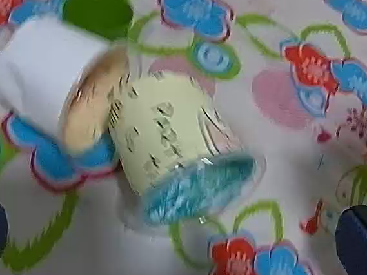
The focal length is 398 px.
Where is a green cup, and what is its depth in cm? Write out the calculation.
Location: (98, 14)
Opposite edges: (64, 1), (131, 22)
Size in the image = √((131 − 64)² + (22 − 1)²) = 70 px
True size ≈ 5.3 cm
Distance = focal length × true size / size in the image = 398 × 5.3 / 70 = 30.1 cm
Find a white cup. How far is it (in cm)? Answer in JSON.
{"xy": [53, 77], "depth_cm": 20.9}
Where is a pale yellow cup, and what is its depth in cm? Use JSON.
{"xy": [178, 139], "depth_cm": 18.9}
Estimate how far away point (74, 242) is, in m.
0.21
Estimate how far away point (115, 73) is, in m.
0.24
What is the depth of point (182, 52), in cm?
33.2
